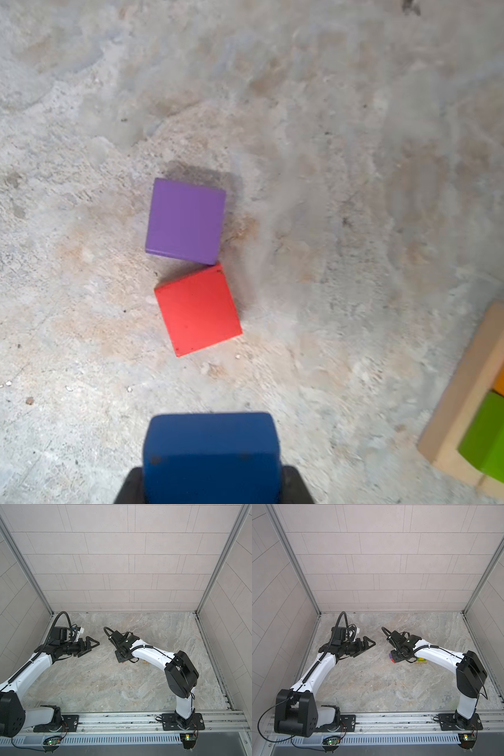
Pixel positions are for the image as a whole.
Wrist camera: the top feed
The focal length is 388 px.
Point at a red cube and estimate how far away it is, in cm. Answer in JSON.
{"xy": [197, 308], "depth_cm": 16.4}
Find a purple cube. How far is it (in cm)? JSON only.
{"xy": [185, 220], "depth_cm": 16.0}
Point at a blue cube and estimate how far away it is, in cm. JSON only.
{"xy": [211, 488], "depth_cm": 8.4}
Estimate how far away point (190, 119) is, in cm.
17.1
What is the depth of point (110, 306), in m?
0.179
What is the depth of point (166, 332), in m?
0.180
